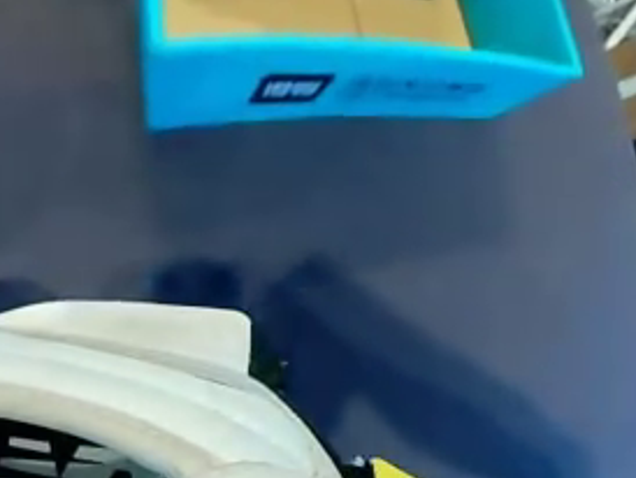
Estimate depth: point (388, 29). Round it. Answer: 19 in
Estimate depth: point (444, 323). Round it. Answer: 18 in
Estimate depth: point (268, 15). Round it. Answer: 17 in
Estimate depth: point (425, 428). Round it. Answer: 17 in
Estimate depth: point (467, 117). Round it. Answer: 20 in
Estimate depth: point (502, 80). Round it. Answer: 15 in
